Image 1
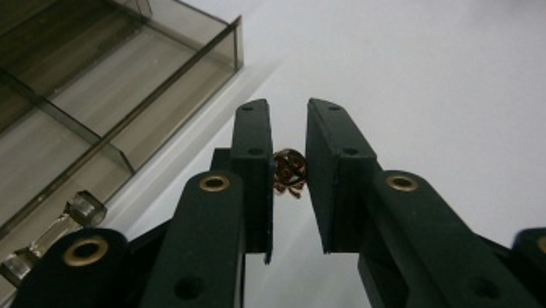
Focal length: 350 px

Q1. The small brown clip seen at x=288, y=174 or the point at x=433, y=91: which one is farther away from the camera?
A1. the point at x=433, y=91

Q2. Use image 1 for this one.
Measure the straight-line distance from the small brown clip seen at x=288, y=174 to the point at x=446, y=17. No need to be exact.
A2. ~167 mm

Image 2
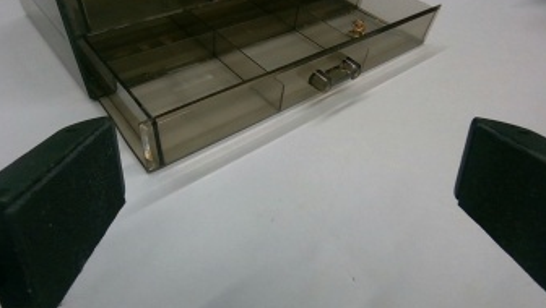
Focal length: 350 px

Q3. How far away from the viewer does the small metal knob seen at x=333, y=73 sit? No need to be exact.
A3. ~205 mm

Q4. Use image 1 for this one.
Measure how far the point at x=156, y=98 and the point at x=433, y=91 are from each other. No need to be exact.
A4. ~131 mm

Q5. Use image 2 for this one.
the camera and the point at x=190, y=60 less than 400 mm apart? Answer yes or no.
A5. yes

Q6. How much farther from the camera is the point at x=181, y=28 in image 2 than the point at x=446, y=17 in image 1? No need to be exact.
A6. 45 mm

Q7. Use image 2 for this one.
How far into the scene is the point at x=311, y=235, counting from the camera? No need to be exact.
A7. ~146 mm

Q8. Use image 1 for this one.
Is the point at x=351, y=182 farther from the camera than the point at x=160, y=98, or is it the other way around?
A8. the point at x=160, y=98

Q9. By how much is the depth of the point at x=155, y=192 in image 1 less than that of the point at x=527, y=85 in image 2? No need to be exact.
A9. 101 mm

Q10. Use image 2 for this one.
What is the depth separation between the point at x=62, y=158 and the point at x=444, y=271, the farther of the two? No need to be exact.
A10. ~72 mm

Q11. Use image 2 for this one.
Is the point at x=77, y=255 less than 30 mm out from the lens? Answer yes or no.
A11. no

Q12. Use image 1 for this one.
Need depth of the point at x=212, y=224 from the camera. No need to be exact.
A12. ~63 mm

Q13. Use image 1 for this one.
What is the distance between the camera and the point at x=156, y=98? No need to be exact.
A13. ~134 mm

